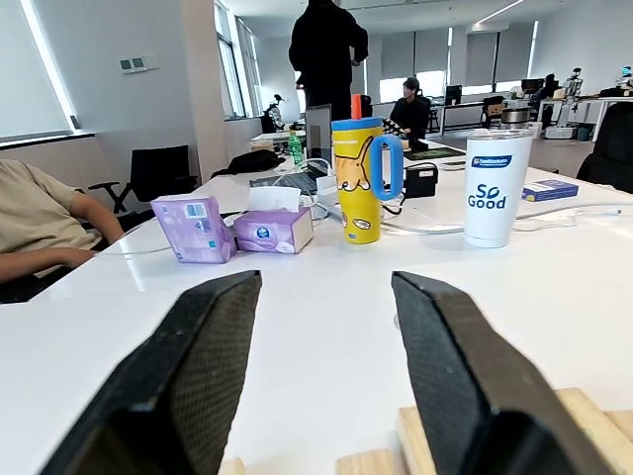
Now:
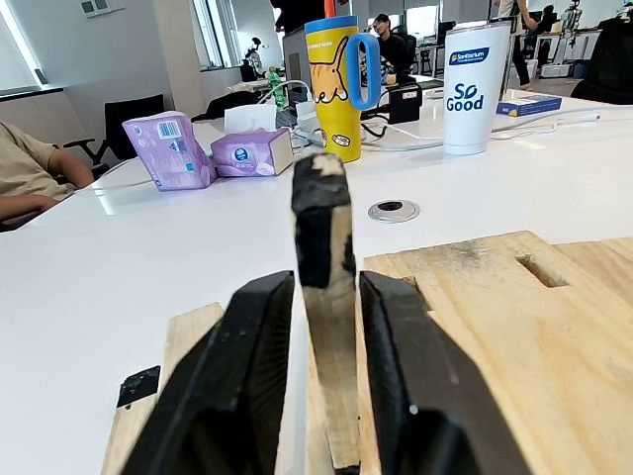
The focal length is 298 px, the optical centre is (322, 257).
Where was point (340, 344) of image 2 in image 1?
moved
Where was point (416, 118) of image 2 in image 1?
[432, 194]
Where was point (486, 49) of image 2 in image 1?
[508, 157]
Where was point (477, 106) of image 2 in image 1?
[499, 205]
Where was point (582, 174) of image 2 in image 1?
[611, 289]
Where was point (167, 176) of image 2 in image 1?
[189, 250]
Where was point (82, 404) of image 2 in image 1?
out of view
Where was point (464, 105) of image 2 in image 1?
[486, 203]
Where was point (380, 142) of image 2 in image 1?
[397, 222]
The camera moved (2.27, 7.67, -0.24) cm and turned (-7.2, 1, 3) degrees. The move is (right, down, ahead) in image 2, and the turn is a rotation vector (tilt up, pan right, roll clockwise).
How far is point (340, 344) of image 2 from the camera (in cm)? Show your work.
Same point in image 1: it moved, so can't triangulate
Depth ~ 8.2 cm
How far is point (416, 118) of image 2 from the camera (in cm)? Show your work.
Same point in image 1: (432, 194)
Lens distortion: small
Without the rotation = (432, 194) rotated by (7.2, -1, -3) degrees = (425, 148)
Disparity in y = 148 - 118 = 30 px
Pixels from centre = 148 - 257 = -109 px
Depth = (focal length * move down - pixels from centre * move ahead) / disparity = (298 * 7.67 - (-109) * (-0.24)) / 30 = (2285.66 - 26.16) / 30 = 2259.5 / 30 = 75.3 cm
